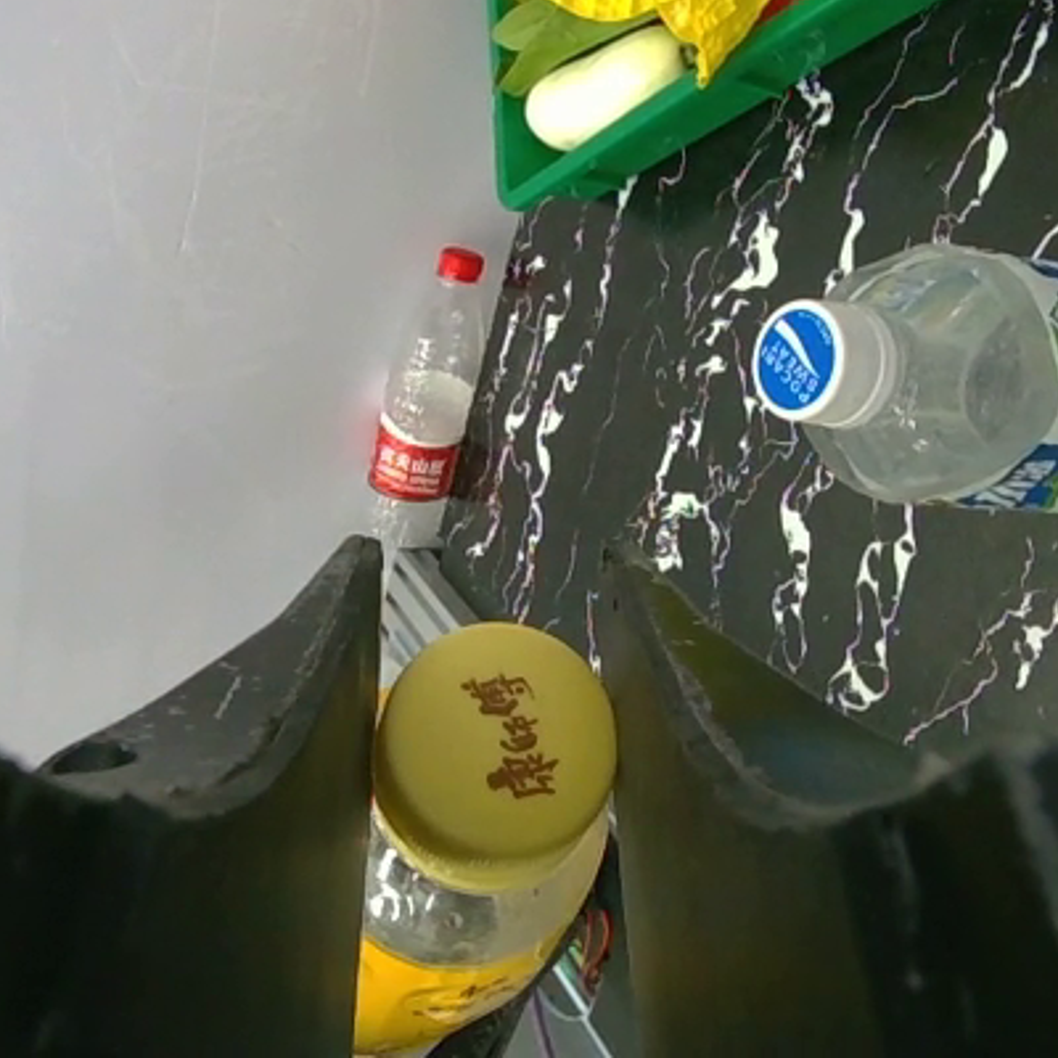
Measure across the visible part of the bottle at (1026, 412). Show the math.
True span ≈ 6.8 cm
Edge pixels: (1020, 508), (1037, 260)
Span in pixels = sqrt((1037 - 1020)^2 + (508 - 260)^2) = 249 px
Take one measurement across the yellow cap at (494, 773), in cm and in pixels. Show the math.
True span ≈ 3.0 cm
Edge pixels: (494, 625), (494, 890)
Span in pixels = 890 - 625 = 265 px
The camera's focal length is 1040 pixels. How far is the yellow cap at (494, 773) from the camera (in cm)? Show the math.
Depth = focal length * true span / span in pixels = 1040 * 3.0 / 265 = 11.8 cm
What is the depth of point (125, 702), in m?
0.80
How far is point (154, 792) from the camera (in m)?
0.07
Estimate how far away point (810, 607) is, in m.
0.50
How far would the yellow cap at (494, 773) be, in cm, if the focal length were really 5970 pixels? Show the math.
Depth = focal length * true span / span in pixels = 5970 * 3.0 / 265 = 67.6 cm
